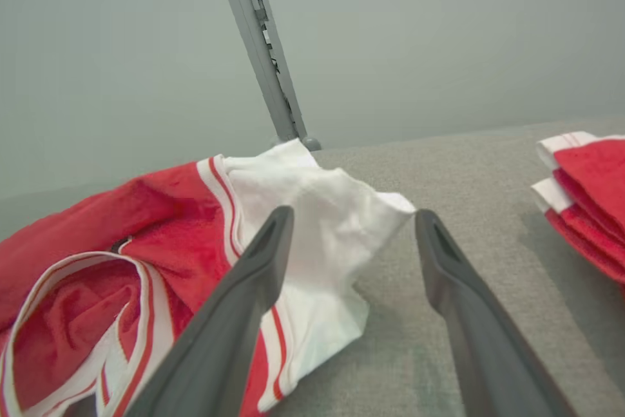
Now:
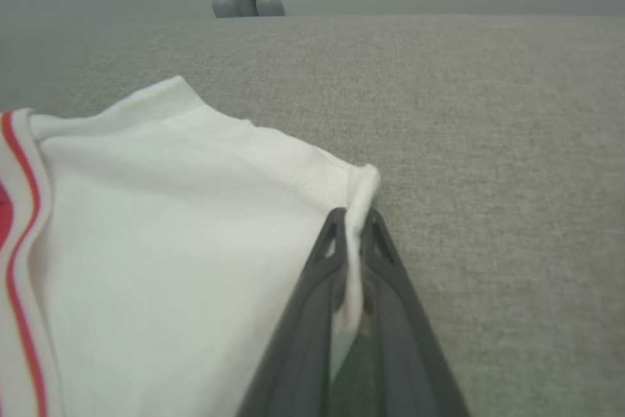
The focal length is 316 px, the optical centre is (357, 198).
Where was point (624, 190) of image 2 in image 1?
[518, 200]
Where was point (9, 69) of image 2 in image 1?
hidden
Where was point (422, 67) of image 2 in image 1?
[415, 163]
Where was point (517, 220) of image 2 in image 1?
[465, 217]
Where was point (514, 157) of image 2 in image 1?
[464, 194]
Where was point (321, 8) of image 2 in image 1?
[347, 142]
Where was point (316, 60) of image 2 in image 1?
[359, 167]
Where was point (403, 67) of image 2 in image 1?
[406, 165]
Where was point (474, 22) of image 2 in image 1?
[443, 139]
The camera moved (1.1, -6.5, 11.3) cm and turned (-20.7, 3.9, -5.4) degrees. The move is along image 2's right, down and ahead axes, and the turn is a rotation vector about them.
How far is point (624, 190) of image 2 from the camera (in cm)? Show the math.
In image 1: (518, 200)
Lens distortion: too large to triangulate
Depth by eye ≈ 10.4 cm
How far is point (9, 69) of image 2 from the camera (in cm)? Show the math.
In image 1: hidden, so can't triangulate
Depth by eye ≈ 17.8 cm
